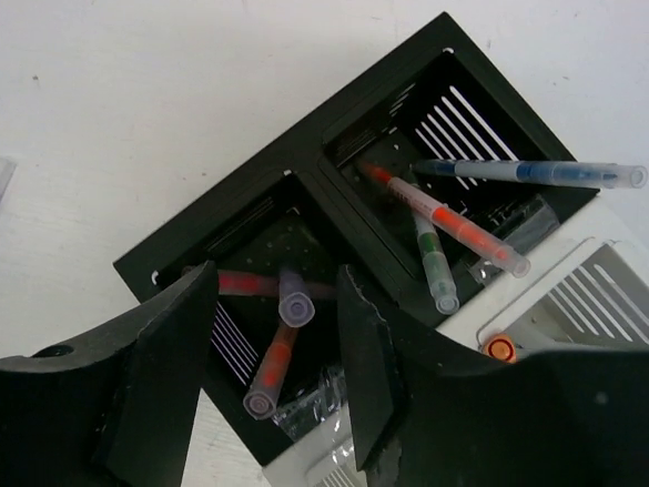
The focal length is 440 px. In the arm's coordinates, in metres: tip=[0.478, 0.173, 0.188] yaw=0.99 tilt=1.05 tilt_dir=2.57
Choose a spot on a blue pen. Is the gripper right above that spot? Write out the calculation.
Blue pen: pixel (527, 171)
Spot straight below the gripper: (286, 283)
Error right in the image ≈ 0.108 m
Error up in the image ≈ 0.048 m
Image right, in the arm's axes = (cos(yaw), sin(yaw)) = (cos(0.99), sin(0.99)) = (0.549, 0.836)
Image up, in the arm's axes = (-sin(yaw), cos(yaw)) = (-0.836, 0.549)
Move = error right × image right + error up × image up = 0.108 × (0.549, 0.836) + 0.048 × (-0.836, 0.549) = (0.019, 0.117) m
New position = tip + move = (0.478, 0.173) + (0.019, 0.117) = (0.497, 0.290) m
Distance to move = √(0.019² + 0.117²) = 0.119 m
Lined up (within 0.02 m)? 0.119 ≥ 0.02, so no
